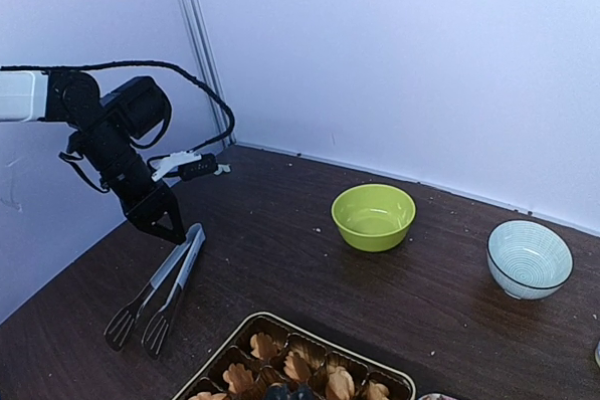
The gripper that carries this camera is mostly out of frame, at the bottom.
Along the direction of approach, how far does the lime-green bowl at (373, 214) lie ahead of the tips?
~0.387 m.
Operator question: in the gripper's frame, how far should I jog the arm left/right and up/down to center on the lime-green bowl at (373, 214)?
Right: 0.129 m, down: 0.106 m.
